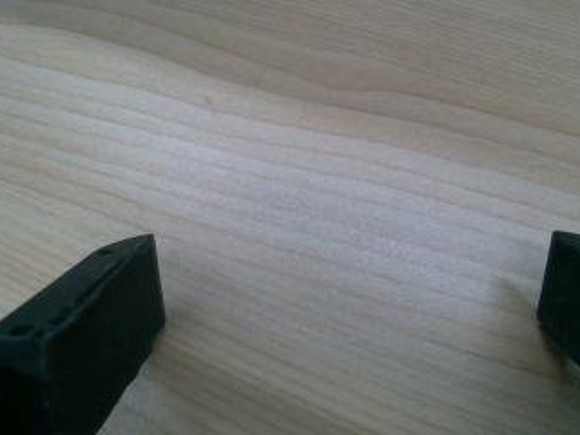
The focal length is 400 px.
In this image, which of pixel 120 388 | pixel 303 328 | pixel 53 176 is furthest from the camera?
pixel 53 176

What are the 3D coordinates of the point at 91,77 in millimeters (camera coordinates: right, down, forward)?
(-68, -48, 139)

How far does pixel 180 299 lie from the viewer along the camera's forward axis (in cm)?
10.2

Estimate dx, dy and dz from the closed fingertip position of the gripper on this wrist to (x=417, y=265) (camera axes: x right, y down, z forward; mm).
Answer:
(18, 6, -9)

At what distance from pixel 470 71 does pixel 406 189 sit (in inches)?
2.18

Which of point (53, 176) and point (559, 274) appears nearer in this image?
point (559, 274)

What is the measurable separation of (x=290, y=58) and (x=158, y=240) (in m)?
0.077

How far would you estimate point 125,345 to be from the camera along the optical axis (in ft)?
0.235

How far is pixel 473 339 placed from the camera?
0.094 meters

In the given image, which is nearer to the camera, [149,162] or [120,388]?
[120,388]

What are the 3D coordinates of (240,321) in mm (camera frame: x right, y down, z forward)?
(-12, 26, 99)

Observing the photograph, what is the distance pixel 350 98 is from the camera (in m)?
0.130

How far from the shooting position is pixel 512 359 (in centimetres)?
9.1

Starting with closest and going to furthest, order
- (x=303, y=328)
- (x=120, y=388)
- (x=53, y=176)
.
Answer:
(x=120, y=388)
(x=303, y=328)
(x=53, y=176)

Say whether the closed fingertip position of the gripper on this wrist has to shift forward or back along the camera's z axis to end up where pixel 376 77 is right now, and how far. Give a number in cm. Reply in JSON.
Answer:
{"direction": "forward", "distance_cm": 2.2}

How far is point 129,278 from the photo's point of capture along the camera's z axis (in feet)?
0.236

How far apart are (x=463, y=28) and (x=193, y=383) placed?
5.86 inches

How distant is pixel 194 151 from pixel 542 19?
13.9 cm

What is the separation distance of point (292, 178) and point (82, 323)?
0.070m

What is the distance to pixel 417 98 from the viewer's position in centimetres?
12.9

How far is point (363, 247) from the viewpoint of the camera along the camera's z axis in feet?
0.348

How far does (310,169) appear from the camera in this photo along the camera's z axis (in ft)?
0.387

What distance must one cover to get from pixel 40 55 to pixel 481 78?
0.508 ft

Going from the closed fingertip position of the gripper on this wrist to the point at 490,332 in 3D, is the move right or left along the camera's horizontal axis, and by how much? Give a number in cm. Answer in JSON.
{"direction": "right", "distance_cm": 3.3}

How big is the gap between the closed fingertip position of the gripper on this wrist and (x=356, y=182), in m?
0.018

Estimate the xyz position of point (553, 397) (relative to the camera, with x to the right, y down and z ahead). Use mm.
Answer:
(61, 42, 87)
